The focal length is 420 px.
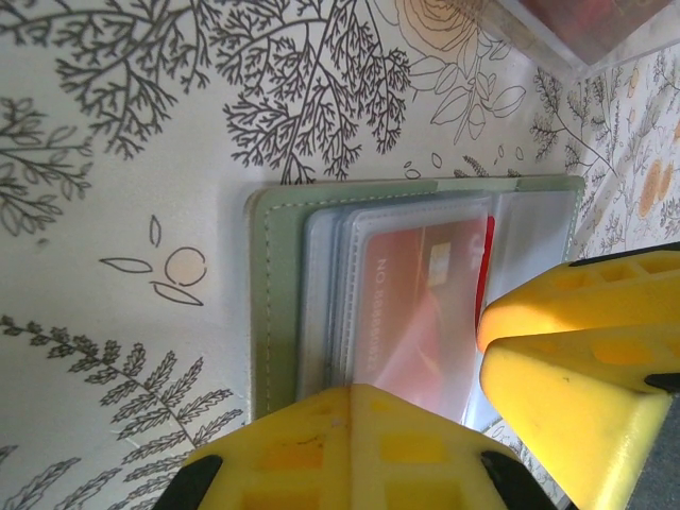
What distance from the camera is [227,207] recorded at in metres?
0.07

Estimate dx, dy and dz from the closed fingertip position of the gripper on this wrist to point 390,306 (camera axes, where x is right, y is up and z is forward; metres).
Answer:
(0.009, 0.023, 0.002)

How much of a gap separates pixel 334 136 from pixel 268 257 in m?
0.03

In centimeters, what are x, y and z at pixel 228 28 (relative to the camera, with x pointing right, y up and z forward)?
(-1.9, 3.7, 6.7)

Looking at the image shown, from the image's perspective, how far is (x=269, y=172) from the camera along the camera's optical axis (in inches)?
3.12

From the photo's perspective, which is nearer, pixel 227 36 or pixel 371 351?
pixel 227 36

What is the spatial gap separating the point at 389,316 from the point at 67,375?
2.48 inches

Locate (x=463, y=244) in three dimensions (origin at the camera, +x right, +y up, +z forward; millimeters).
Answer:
(32, 3, 111)

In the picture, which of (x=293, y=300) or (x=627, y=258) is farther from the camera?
(x=627, y=258)

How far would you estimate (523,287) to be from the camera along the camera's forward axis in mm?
128

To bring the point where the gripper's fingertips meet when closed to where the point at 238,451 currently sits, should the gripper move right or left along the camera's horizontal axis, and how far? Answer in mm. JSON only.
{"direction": "left", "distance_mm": 19}

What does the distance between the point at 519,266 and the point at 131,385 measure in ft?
0.43

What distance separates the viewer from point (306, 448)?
0.229 feet

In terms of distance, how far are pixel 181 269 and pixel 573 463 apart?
8.8 centimetres

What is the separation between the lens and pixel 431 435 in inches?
2.77

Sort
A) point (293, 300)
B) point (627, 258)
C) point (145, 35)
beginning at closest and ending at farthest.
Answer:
point (145, 35), point (293, 300), point (627, 258)

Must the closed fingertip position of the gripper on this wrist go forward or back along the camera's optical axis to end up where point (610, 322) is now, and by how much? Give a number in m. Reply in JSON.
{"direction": "forward", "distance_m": 0.019}

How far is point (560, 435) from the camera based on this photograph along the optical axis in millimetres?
87

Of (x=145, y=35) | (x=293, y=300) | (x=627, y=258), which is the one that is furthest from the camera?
(x=627, y=258)

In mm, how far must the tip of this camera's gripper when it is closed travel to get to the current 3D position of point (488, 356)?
36

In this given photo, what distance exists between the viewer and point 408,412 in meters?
0.08

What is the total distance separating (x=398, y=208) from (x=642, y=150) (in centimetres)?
23.1

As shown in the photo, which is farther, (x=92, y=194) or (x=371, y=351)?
(x=371, y=351)

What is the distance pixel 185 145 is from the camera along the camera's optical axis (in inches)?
2.65

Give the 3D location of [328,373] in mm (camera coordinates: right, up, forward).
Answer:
(-3, -26, 92)

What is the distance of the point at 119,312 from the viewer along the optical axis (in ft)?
0.22
